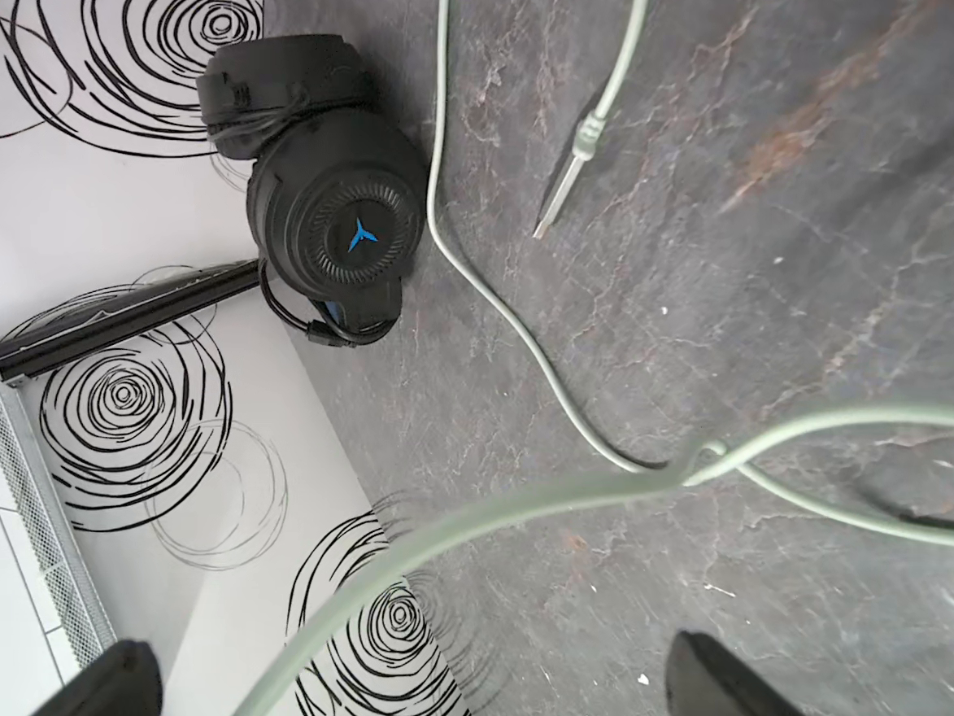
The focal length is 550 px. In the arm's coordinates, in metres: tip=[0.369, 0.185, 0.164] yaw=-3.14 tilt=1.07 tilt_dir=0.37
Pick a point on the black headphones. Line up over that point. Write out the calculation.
Black headphones: at (339, 179)
Where the gripper would land: (878, 339)
Error right in the image ≈ -0.203 m
Error up in the image ≈ -0.033 m, after correcting for the viewing angle (in raw pixels, the point is above the landing spot)
Image right, in the arm's axes = (cos(yaw), sin(yaw)) = (cos(-3.14), sin(-3.14)) = (-1.000, -0.002)
Image up, in the arm's axes = (-sin(yaw), cos(yaw)) = (0.002, -1.000)
Move = error right * image right + error up * image up = -0.203 * (-1.000, -0.002) + (-0.033) * (0.002, -1.000) = (0.203, 0.033) m
Goal = tip + move = (0.369, 0.185) + (0.203, 0.033) = (0.572, 0.218) m
Distance to move = sqrt(0.203^2 + 0.033^2) = 0.206 m
Lined up before moving (within 0.02 m)? 0.206 >= 0.02, so no
